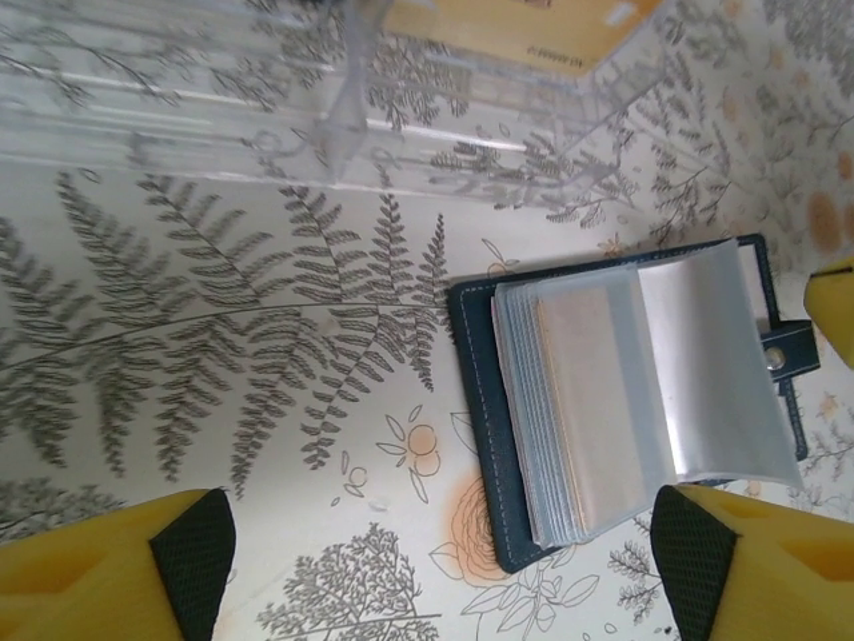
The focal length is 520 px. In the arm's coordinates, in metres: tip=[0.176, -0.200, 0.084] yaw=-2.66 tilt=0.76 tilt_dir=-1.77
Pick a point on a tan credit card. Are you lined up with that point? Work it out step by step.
Tan credit card: at (567, 36)
Going straight down, the gripper lands at: (316, 462)
Gap right in the picture ≈ 0.068 m
Gap up in the picture ≈ 0.134 m
Picture right, in the arm's axes = (cos(yaw), sin(yaw)) = (cos(-2.66), sin(-2.66)) = (-0.886, -0.463)
Picture up, in the arm's axes = (-sin(yaw), cos(yaw)) = (0.463, -0.886)
Move = gap right × picture right + gap up × picture up = 0.068 × (-0.886, -0.463) + 0.134 × (0.463, -0.886) = (0.002, -0.150) m
Goal = tip + move = (0.176, -0.200) + (0.002, -0.150) = (0.178, -0.350) m
Length of the move = √(0.002² + (-0.150)²) = 0.150 m
Lined up (within 0.02 m)? 0.150 ≥ 0.02, so no
